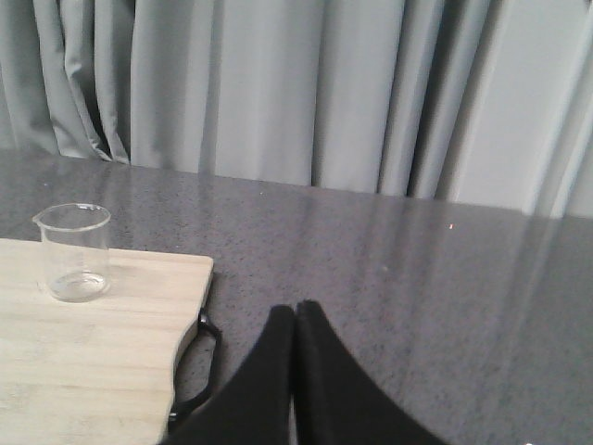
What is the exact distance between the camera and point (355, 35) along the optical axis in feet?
2.218

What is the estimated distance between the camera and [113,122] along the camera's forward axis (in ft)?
2.292

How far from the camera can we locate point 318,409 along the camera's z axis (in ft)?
0.229

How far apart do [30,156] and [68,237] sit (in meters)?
0.468

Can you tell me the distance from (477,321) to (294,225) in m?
0.247

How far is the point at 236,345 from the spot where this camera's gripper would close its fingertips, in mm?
238

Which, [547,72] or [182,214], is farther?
[547,72]

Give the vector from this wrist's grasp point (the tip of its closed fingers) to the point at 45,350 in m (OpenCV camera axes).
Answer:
(-0.159, 0.055, 0.169)

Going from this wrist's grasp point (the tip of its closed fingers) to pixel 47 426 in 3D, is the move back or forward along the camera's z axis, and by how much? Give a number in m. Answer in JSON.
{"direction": "forward", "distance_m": 0.116}

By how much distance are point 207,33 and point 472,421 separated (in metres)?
0.619

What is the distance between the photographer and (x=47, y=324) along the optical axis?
31.2cm

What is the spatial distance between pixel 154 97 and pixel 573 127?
64.3cm

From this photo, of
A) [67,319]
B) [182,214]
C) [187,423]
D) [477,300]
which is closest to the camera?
[187,423]

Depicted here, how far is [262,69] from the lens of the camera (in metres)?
0.684

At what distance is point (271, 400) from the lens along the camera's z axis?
7.2cm

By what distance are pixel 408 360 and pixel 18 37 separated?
2.235 ft

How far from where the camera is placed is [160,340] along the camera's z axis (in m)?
0.308

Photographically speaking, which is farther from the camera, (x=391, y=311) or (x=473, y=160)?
(x=473, y=160)

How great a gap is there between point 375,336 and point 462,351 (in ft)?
0.229

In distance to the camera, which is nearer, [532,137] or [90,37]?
[90,37]

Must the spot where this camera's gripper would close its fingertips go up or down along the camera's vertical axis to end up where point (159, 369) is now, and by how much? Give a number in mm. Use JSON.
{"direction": "down", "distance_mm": 65}

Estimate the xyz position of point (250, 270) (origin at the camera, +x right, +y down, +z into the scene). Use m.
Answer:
(-0.049, 0.057, 0.453)

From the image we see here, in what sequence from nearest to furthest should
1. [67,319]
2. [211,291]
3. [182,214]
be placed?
[67,319], [211,291], [182,214]

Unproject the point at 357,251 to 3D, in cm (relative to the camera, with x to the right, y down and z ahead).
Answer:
(6.7, 4.5, 52.7)

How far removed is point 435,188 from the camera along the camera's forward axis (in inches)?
30.20

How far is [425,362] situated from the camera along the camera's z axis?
350mm

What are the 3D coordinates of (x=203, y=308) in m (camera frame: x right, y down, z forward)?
(-0.077, 0.076, 0.363)
